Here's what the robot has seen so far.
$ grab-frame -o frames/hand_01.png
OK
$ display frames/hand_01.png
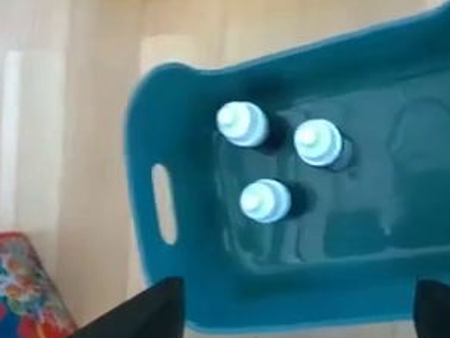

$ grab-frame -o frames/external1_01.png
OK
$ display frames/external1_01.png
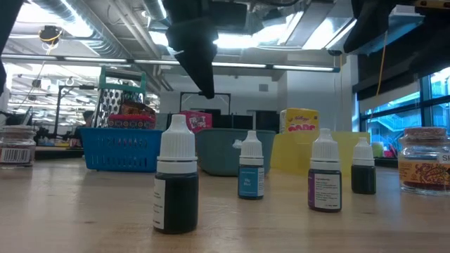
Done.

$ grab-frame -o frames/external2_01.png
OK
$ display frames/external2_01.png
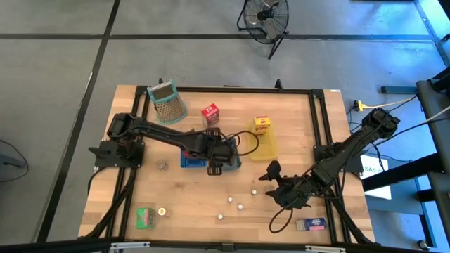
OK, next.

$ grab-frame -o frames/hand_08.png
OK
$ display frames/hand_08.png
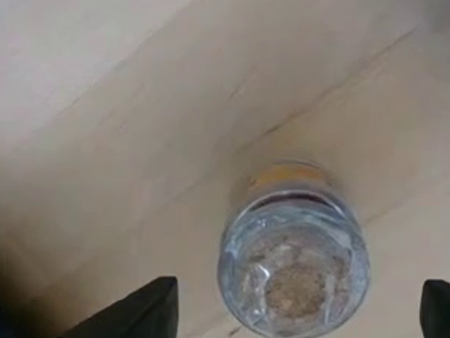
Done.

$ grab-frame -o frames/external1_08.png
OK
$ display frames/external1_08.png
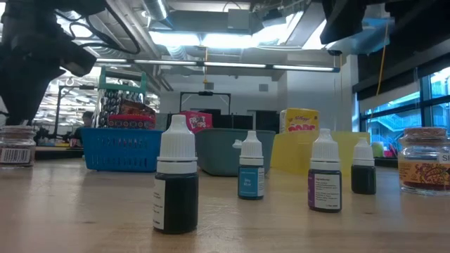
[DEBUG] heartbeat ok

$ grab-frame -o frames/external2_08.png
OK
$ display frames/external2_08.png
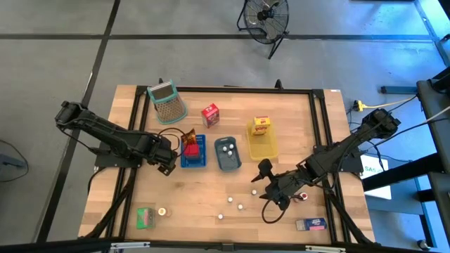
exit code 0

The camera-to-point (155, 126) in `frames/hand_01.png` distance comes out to 20.8 centimetres.
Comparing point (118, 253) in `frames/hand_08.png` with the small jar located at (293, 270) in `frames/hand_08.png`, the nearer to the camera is the small jar located at (293, 270) in `frames/hand_08.png`.
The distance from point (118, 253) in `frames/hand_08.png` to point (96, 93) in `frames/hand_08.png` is 5.8 centimetres.
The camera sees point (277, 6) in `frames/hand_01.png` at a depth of 23.8 centimetres.
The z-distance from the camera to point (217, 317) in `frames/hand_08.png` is 18.4 centimetres.
